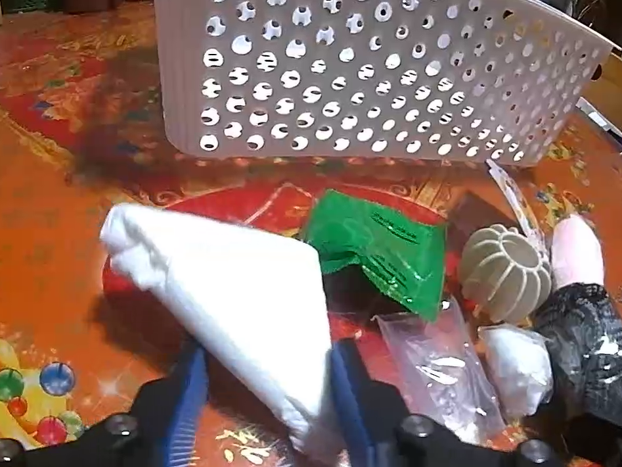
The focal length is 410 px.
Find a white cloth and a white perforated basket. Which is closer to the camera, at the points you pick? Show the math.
White cloth: pixel (240, 288), depth ≈ 11.6 cm
White perforated basket: pixel (295, 42), depth ≈ 15.9 cm
Compare the depths: 11.6 < 15.9
Answer: white cloth
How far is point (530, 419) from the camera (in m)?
0.13
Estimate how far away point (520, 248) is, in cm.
14.9
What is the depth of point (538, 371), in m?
0.12
